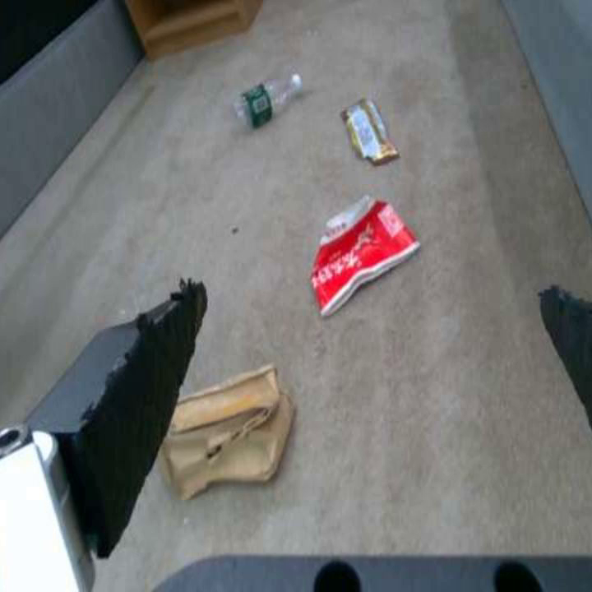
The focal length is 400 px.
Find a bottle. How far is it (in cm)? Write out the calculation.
Position in the image: (266, 99)
Edge pixels: (238, 116), (301, 82)
Apparent size = sqrt((301 - 238)^2 + (116 - 82)^2) = 72 px
Real size: about 16.9 cm
Depth = focal length * real size / apparent size = 400 * 16.9 / 72 = 93.9 cm
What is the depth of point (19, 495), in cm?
6.0
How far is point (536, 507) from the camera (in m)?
0.38
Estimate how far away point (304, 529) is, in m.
0.42
